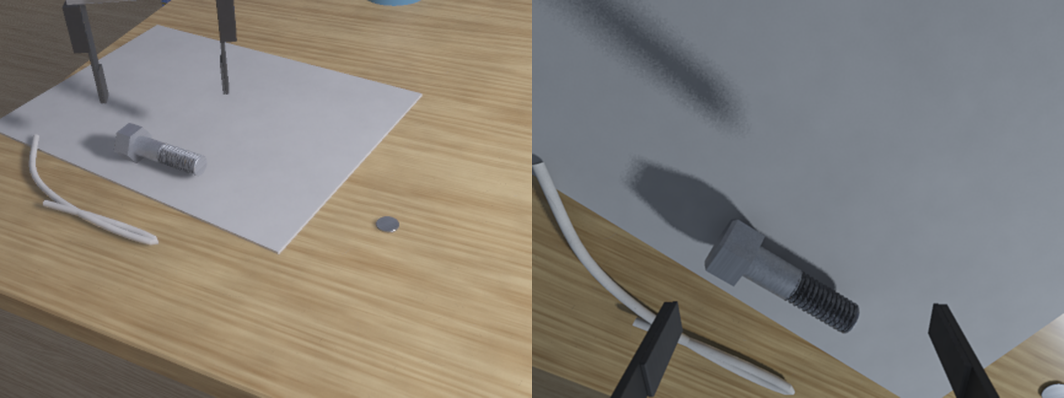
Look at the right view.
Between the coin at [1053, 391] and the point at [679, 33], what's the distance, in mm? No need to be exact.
~335mm
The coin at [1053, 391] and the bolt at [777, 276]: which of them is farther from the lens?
The coin
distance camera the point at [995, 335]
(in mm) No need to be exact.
~230mm
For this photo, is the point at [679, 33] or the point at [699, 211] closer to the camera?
The point at [679, 33]
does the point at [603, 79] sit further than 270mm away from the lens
No
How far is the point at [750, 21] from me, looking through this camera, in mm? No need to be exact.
~160mm
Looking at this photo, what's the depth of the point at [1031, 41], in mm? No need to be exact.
~159mm
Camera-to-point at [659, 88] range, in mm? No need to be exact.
~173mm
